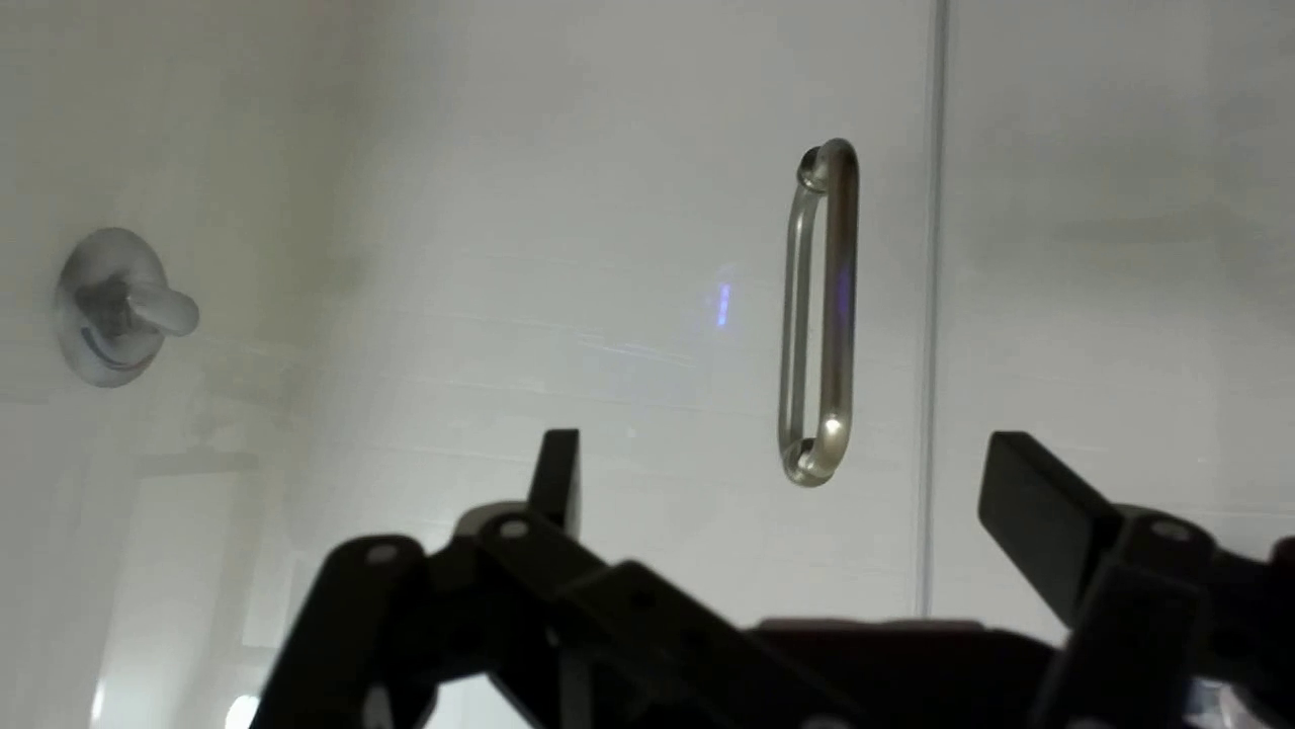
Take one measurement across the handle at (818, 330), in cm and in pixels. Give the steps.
True size ~ 22.3 cm
Endpoints: (812, 487), (826, 140)
Size in the image = sqrt((826 - 812)**2 + (487 - 140)**2) = 347 px
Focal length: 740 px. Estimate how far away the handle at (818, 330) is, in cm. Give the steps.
Distance from the camera = focal length * true size / size in the image = 740 * 22.3 / 347 = 47.6 cm
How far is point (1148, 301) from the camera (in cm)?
113.7
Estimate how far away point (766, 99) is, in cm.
117.3
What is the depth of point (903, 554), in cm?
113.5
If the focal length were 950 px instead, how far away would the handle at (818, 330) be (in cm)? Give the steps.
Distance from the camera = focal length * true size / size in the image = 950 * 22.3 / 347 = 61.1 cm
